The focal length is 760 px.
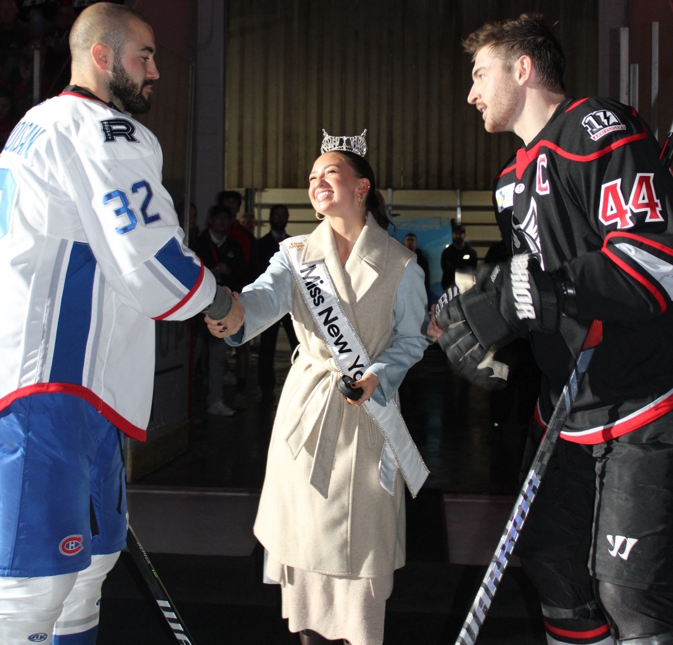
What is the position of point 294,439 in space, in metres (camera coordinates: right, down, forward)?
(-0.13, 0.35, 2.25)

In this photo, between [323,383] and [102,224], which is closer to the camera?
[102,224]

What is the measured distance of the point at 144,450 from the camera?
4.38 meters

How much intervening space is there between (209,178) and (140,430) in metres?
7.85

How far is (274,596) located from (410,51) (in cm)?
1094

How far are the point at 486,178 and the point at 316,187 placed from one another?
10.8 m

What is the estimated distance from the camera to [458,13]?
39.2ft

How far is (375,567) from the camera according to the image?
2189mm

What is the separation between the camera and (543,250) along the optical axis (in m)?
1.77

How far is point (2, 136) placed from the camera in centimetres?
511

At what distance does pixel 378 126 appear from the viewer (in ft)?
41.7

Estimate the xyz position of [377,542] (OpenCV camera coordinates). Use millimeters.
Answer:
(120, 641, 2209)

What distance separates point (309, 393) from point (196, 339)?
4.16 m

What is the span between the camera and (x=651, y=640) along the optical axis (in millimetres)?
1608

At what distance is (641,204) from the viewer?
1528mm

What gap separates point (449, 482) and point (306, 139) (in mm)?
9338

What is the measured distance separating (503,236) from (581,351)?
517 mm

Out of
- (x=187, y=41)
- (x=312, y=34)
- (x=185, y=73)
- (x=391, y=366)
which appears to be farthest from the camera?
(x=312, y=34)

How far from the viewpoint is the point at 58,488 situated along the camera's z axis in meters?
1.70

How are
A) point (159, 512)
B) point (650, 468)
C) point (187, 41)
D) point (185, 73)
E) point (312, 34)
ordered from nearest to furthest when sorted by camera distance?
point (650, 468), point (159, 512), point (185, 73), point (187, 41), point (312, 34)

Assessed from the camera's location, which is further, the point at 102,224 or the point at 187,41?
the point at 187,41

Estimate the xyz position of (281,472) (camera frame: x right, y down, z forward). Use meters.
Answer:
(-0.16, 0.45, 2.27)

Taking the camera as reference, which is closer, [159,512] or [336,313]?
[336,313]
